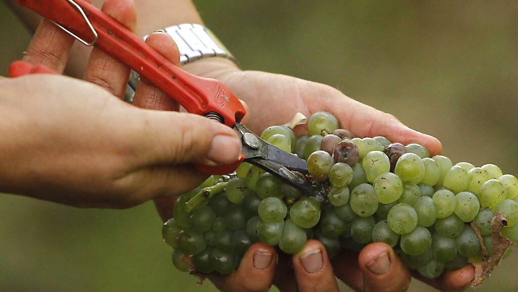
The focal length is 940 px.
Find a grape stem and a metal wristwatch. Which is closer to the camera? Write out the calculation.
Grape stem: at (204, 195), depth ≈ 43.4 cm
Metal wristwatch: at (188, 48), depth ≈ 53.8 cm
Compare the depths: 43.4 < 53.8
Closer to the camera: grape stem
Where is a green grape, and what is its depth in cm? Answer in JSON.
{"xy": [281, 132], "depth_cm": 43.6}
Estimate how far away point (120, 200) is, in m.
0.399
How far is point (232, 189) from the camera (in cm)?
42.5
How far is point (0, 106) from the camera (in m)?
0.369
